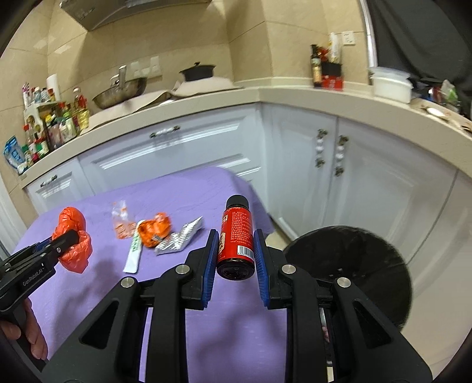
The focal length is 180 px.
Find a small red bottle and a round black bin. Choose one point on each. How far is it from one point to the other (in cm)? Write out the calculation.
Small red bottle: at (237, 235), depth: about 11.3 cm
Round black bin: at (351, 265), depth: about 33.1 cm
Offset across the image: about 29.7 cm
Depth offset = 33.1 - 11.3 = 21.8 cm
Straight-line distance = sqrt(offset across the image^2 + depth offset^2) = sqrt(29.7^2 + 21.8^2) = 36.8 cm
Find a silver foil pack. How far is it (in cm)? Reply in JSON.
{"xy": [180, 238], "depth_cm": 23.6}
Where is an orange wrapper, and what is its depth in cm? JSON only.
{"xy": [155, 229], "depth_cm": 23.1}
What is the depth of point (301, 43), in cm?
67.3
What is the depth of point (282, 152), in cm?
71.2
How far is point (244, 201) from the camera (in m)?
0.149
